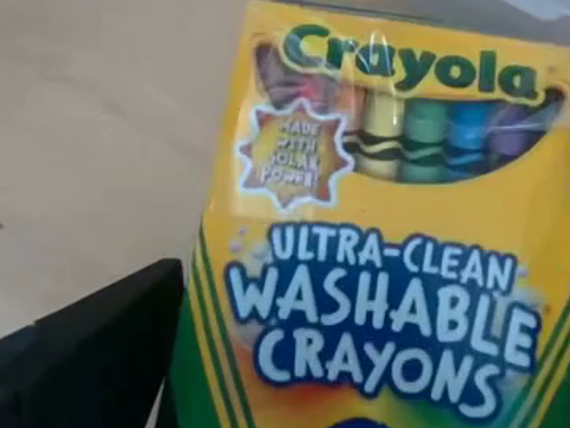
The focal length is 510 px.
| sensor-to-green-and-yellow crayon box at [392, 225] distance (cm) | 9 |
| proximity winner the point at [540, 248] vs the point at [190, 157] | point at [540, 248] |
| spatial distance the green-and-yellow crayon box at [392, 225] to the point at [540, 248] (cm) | 3 |
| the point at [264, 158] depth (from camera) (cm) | 10 |
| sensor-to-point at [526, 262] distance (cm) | 9 |
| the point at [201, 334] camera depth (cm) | 9 |
